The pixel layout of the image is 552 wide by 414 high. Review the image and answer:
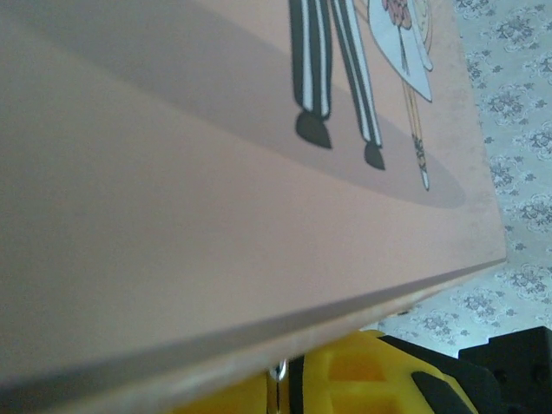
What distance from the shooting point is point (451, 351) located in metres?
0.633

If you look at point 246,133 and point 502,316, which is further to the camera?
point 502,316

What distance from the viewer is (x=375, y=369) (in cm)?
6.4

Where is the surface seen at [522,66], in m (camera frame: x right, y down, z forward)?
(0.388, -0.221, 0.531)

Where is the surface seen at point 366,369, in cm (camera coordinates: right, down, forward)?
(1.8, 3.2, 6.7)

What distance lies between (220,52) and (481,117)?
0.634 meters

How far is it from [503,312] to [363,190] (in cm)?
64.4

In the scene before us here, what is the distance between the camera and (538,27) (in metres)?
0.515

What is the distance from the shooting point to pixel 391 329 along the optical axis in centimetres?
69.2

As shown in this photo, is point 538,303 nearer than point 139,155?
No

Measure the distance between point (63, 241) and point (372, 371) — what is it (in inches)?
2.23

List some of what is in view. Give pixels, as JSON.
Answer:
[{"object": "cartoon couple", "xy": [314, 68]}]

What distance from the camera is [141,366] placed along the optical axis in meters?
0.040

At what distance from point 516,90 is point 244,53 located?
636mm

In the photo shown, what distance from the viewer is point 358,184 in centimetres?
8.6

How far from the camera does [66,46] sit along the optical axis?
0.039 m

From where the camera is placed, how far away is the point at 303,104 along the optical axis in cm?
7.3

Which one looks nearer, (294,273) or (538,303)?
(294,273)
